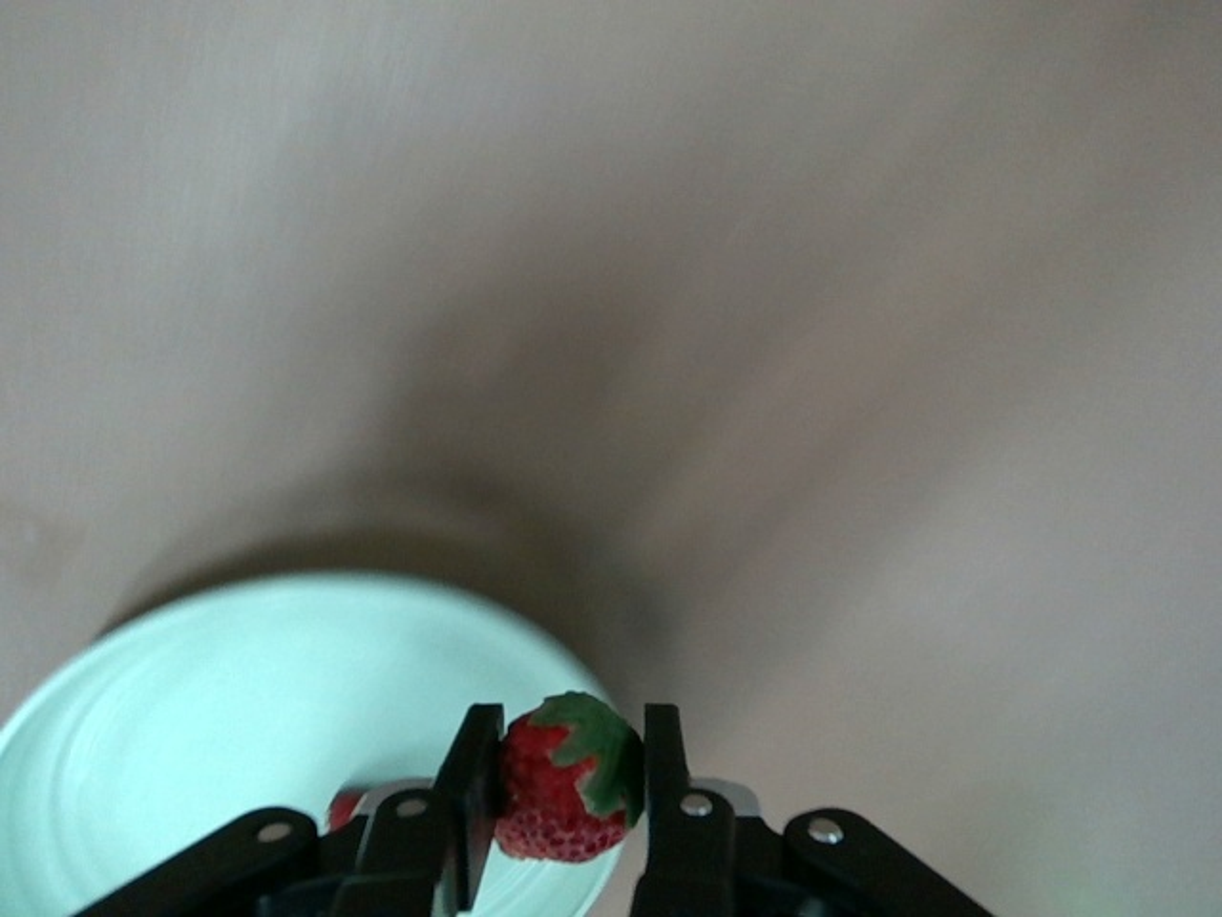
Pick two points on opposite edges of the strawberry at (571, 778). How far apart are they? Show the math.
Real size ≈ 3.2 cm
Endpoints: (566, 862), (578, 693)
Apparent size = sqrt((578 - 566)^2 + (862 - 693)^2) = 169 px
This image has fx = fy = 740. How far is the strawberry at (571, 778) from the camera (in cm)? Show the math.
Depth = focal length * real size / apparent size = 740 * 3.2 / 169 = 14.0 cm
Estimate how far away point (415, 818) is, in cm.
11.3
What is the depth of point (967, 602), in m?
0.301
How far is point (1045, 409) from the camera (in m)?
0.276
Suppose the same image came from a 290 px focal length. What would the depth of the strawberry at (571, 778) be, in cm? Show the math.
Depth = focal length * real size / apparent size = 290 * 3.2 / 169 = 5.5 cm
